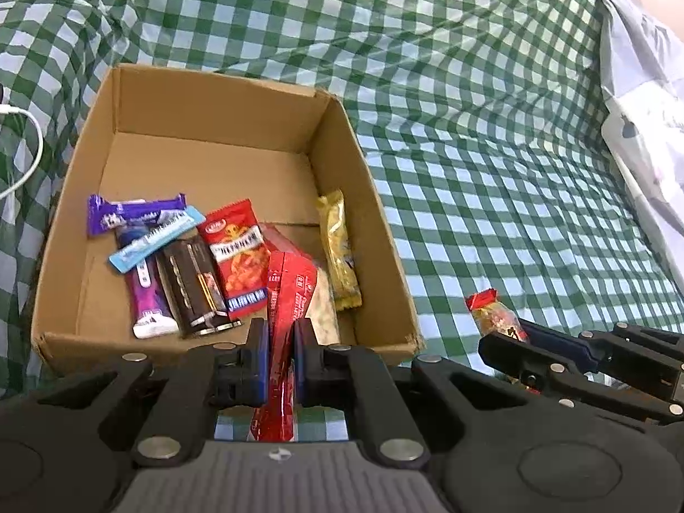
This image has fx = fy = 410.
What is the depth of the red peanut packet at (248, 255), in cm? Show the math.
True span ≈ 5.2 cm
Endpoints: (216, 267), (268, 249)
Span in the image = √((268 - 216)² + (267 - 249)²) = 55 px
Depth = focal length × true span / span in the image = 410 × 5.2 / 55 = 38.8 cm
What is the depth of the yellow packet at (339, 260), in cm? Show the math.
True span ≈ 12.2 cm
Endpoints: (327, 193), (348, 309)
Span in the image = √((348 - 327)² + (309 - 193)²) = 118 px
Depth = focal length × true span / span in the image = 410 × 12.2 / 118 = 42.4 cm
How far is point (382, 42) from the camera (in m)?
0.67
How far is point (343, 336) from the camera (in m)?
0.39
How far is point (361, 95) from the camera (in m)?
0.70
